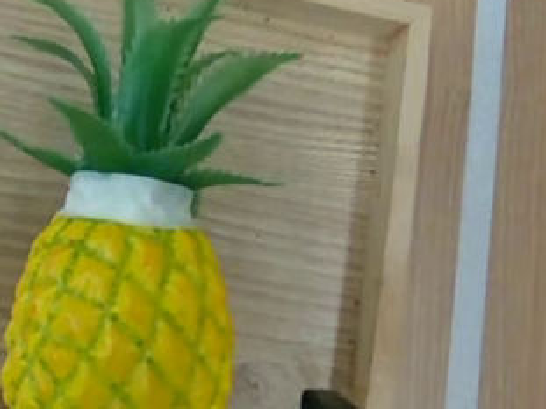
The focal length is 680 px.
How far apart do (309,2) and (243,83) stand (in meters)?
0.062

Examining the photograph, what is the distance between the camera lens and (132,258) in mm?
155

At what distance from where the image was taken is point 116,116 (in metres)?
0.165

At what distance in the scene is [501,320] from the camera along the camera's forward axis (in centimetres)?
24.8

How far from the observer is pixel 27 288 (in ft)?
0.525

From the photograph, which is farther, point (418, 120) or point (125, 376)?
point (418, 120)

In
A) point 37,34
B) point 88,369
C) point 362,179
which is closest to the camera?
point 88,369

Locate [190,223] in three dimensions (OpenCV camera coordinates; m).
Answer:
(-0.021, 0.005, 0.170)

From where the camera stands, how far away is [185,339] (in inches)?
6.12

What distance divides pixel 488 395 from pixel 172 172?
0.145 m

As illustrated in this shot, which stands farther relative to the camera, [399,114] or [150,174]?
[399,114]

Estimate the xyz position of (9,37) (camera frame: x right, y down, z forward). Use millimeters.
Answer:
(-84, -53, 210)

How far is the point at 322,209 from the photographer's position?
0.228 meters

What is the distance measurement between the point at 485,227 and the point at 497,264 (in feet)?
0.045

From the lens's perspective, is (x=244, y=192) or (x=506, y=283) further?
(x=506, y=283)

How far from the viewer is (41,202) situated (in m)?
0.204

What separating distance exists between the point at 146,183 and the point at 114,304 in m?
0.031

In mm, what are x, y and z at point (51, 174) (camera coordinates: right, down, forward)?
(-69, -9, 206)

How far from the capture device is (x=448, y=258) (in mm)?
247

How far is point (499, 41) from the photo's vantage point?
0.268 metres

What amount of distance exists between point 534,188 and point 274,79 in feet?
0.345

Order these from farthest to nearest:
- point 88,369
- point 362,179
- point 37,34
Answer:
point 362,179
point 37,34
point 88,369

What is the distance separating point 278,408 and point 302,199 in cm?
6.7
